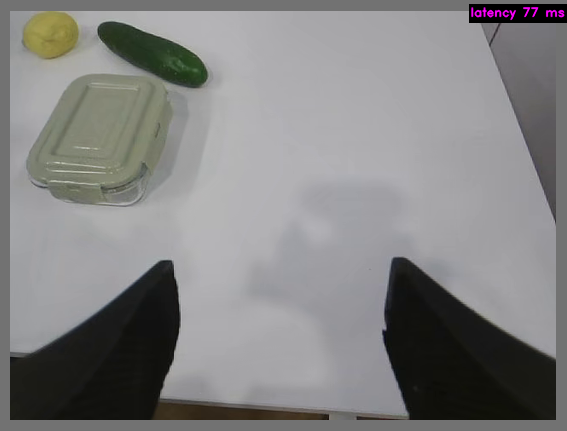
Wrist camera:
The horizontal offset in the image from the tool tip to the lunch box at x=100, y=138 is 15.8 centimeters to the left.
